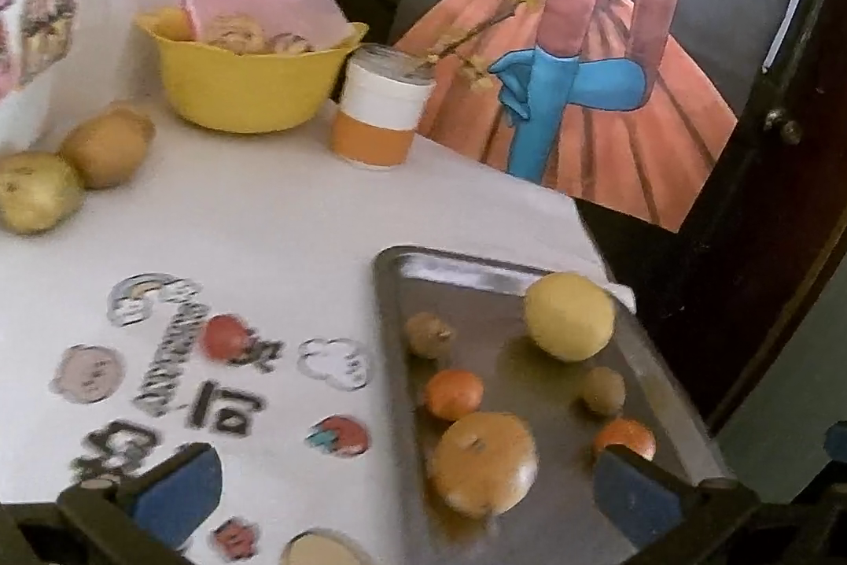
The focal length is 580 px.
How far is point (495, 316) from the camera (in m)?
0.40
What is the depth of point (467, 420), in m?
0.26
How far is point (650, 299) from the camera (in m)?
1.07
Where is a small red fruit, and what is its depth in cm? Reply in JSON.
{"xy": [224, 334], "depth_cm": 28.5}
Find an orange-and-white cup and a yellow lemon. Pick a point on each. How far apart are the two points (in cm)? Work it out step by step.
Orange-and-white cup: at (380, 108), depth ≈ 50.7 cm
Yellow lemon: at (568, 317), depth ≈ 35.2 cm
Difference across the image ≈ 22.3 cm
Depth difference = 50.7 − 35.2 = 15.5 cm
Total distance = √(difference across the image² + depth difference²) = √(22.3² + 15.5²) = 27.2 cm
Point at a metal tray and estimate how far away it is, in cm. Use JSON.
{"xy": [663, 384], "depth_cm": 36.7}
